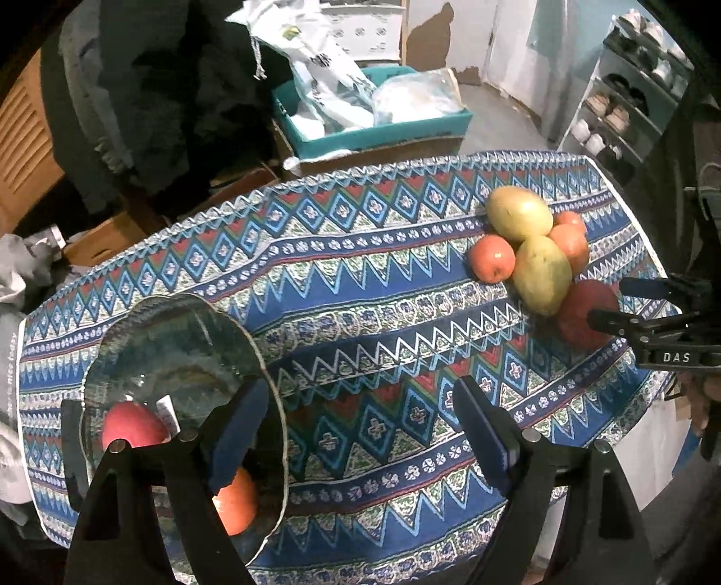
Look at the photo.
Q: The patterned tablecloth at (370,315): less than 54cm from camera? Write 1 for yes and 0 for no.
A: 1
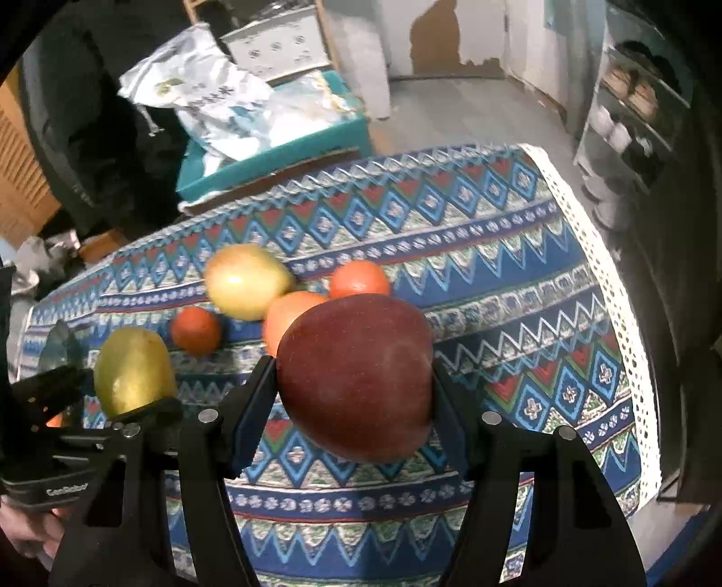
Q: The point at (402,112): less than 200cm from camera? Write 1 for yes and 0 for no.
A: 1
